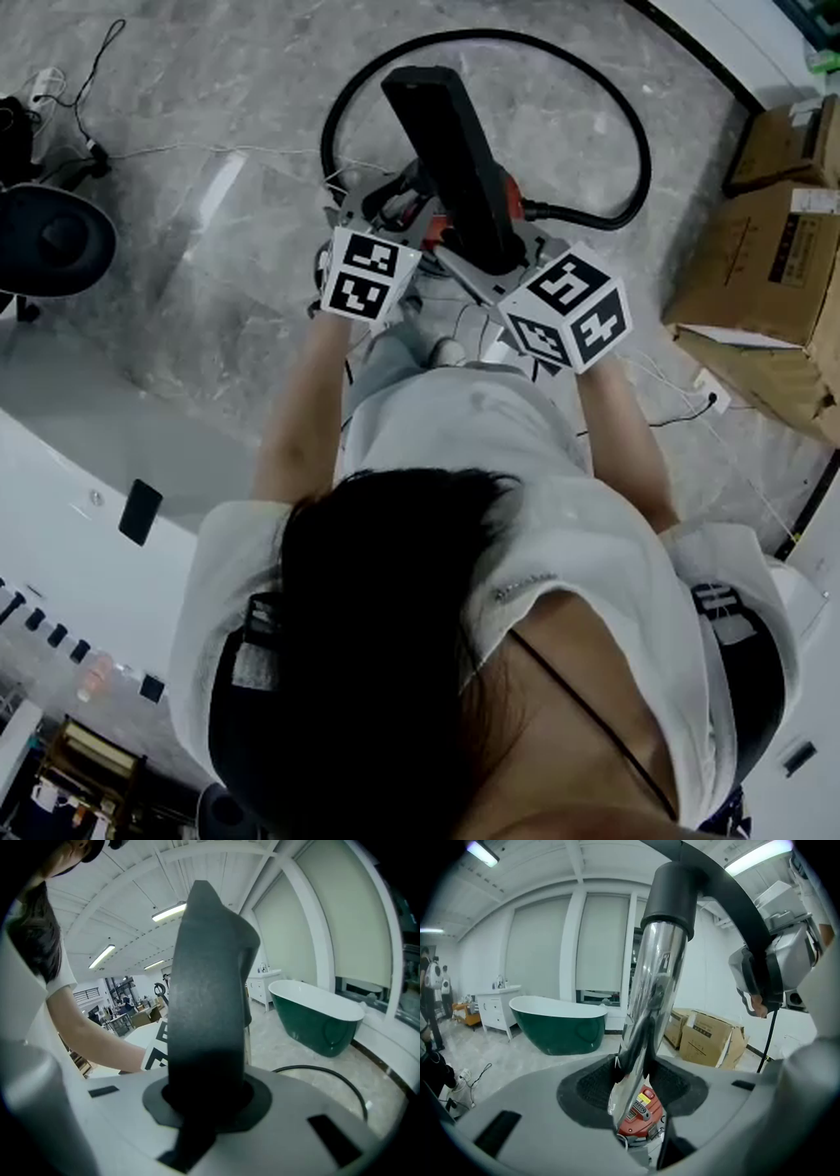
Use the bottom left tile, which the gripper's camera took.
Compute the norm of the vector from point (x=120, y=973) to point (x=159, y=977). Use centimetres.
~219.8cm
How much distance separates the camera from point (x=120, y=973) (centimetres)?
~378.8cm
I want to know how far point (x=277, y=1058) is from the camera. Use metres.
~0.927m
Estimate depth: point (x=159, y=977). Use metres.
~5.495m
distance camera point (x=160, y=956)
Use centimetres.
~416.5cm
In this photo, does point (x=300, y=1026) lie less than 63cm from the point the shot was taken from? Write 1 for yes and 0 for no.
0
